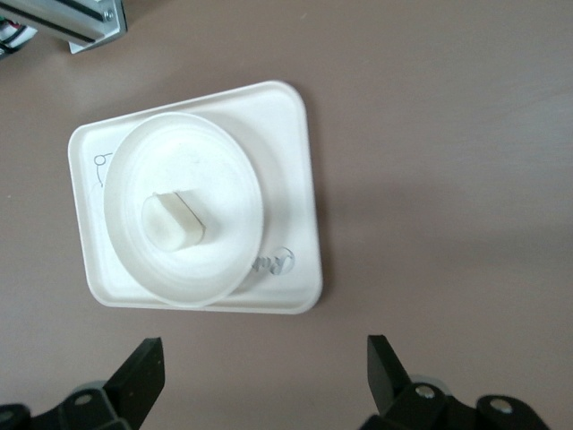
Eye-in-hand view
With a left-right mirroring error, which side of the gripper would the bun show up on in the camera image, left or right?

right

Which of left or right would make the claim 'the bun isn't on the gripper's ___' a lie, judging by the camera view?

left

